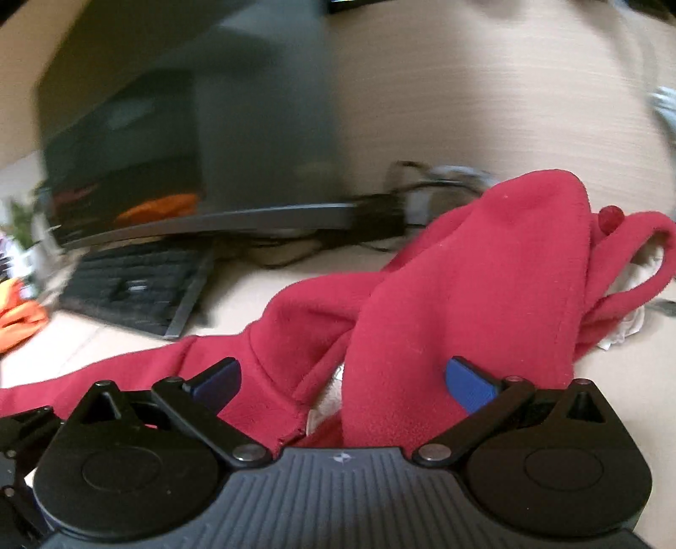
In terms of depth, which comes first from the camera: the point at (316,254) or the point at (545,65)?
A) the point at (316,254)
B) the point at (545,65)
B) the point at (545,65)
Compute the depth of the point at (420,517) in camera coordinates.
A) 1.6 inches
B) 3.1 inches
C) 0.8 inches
A) 1.6 inches
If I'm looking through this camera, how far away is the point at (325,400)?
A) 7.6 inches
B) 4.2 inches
A) 7.6 inches
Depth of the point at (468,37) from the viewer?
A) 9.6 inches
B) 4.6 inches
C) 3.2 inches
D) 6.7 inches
A) 9.6 inches
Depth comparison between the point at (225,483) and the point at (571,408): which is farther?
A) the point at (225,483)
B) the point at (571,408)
B) the point at (571,408)
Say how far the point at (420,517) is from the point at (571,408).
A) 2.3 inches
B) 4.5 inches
A) 2.3 inches
